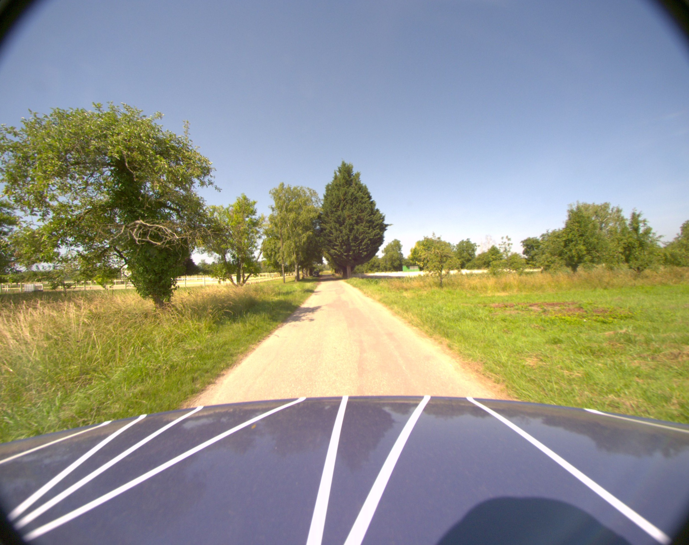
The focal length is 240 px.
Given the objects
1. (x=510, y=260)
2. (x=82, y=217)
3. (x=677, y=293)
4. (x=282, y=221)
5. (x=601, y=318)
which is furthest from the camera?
(x=282, y=221)

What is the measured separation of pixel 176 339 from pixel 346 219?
3113 centimetres

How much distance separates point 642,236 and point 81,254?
3003cm

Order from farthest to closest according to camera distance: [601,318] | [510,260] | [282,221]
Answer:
[282,221] → [510,260] → [601,318]

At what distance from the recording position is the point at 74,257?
6.78m

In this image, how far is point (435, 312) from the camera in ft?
26.7

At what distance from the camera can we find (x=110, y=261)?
26.9 ft

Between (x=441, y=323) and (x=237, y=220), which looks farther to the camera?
(x=237, y=220)

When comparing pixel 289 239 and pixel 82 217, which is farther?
pixel 289 239

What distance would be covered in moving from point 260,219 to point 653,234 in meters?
27.0

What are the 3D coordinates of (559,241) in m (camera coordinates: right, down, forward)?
(14.14, -2.22, 15.99)

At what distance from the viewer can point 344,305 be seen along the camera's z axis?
11.7 metres

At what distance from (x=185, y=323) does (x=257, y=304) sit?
459cm

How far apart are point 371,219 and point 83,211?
105 feet

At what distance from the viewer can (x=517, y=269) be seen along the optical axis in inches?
617

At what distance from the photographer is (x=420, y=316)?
7.27 metres

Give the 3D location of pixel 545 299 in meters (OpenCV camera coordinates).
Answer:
(9.83, 1.20, 11.91)

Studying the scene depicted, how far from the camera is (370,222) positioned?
119 ft

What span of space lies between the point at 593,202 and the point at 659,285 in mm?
54979

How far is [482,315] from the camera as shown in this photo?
7.67 metres

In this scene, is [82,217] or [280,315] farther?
[280,315]

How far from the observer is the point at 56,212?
6275 mm

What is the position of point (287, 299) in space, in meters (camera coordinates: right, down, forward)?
(-2.99, 1.23, 12.46)
